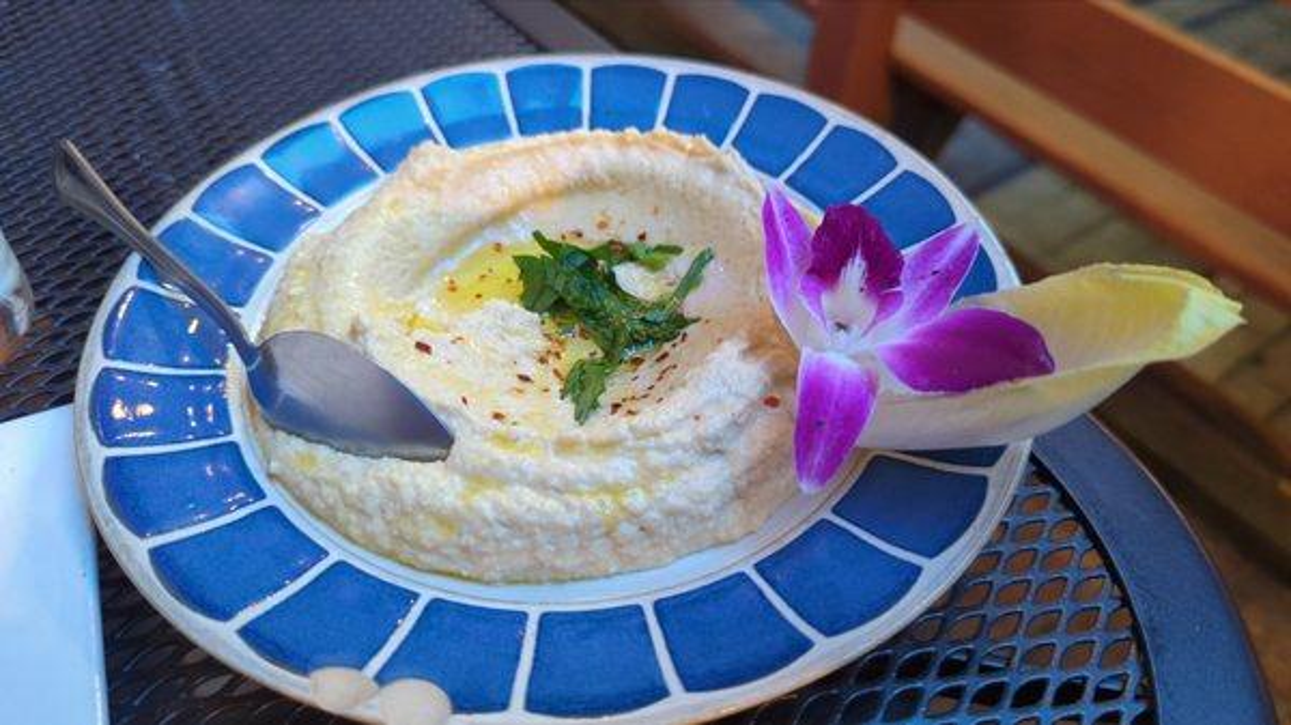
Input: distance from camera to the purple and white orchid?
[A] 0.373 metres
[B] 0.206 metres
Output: [A]
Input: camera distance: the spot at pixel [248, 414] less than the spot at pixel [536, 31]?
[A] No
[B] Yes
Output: [B]
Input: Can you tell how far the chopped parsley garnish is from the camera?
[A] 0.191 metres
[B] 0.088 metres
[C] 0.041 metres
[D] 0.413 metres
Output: [D]
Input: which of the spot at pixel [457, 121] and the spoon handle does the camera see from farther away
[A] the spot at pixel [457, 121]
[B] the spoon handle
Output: [A]
